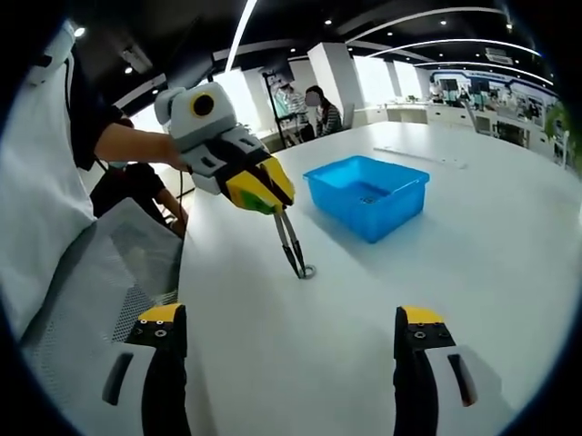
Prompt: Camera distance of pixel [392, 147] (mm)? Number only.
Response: 499

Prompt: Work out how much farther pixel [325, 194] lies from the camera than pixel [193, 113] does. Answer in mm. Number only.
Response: 119

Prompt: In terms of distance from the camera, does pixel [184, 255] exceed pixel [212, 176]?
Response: yes

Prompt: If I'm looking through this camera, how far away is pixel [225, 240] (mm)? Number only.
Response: 314

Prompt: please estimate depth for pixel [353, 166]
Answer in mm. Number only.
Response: 338

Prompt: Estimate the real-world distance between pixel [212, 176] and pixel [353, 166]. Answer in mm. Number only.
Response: 269

